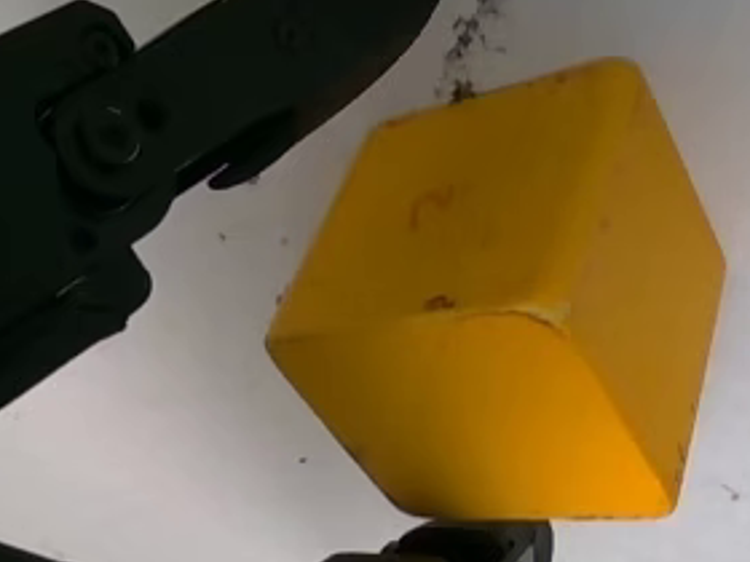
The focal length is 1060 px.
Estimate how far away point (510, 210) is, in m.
0.139
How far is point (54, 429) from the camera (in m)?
0.332
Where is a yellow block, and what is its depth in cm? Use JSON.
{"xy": [510, 293], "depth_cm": 12.8}
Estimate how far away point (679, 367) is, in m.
0.151
